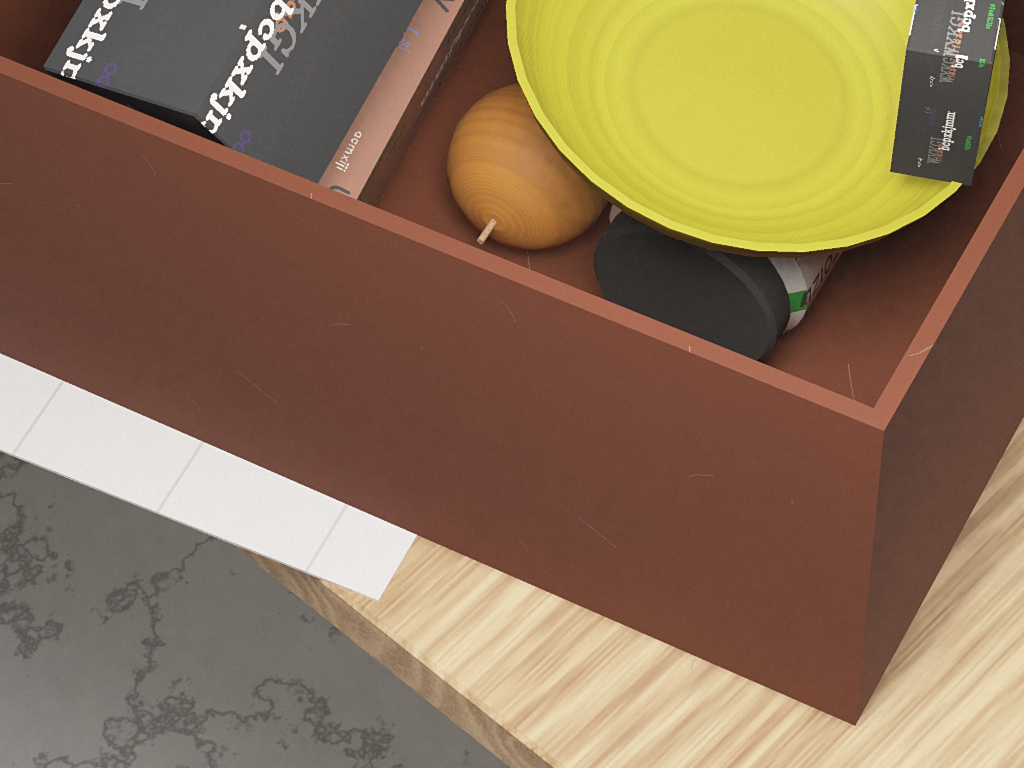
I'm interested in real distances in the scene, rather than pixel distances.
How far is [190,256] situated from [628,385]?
0.163 m

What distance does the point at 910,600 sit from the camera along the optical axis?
111.3cm

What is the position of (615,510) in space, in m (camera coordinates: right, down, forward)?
(0.033, 0.041, 1.079)

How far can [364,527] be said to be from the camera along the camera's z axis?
1.161 metres

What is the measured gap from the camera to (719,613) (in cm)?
109.6

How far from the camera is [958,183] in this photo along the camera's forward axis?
1.103 m

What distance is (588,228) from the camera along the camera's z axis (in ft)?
3.962

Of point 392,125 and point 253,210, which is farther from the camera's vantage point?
point 392,125

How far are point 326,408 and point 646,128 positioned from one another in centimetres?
14.6

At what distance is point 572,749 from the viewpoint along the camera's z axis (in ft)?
3.635

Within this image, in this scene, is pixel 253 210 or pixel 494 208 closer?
pixel 253 210

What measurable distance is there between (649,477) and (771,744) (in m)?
0.112

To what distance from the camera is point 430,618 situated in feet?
3.739

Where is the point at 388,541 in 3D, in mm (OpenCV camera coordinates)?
(-43, 54, 1157)

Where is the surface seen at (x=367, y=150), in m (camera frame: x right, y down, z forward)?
(-0.050, -0.080, 1.148)

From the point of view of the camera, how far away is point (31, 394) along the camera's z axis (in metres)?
1.199

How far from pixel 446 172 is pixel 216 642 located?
70.5 cm

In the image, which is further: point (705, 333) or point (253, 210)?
point (705, 333)

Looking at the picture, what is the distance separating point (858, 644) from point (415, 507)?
0.168 meters

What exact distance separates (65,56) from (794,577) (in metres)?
0.289

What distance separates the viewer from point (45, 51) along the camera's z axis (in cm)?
127.3
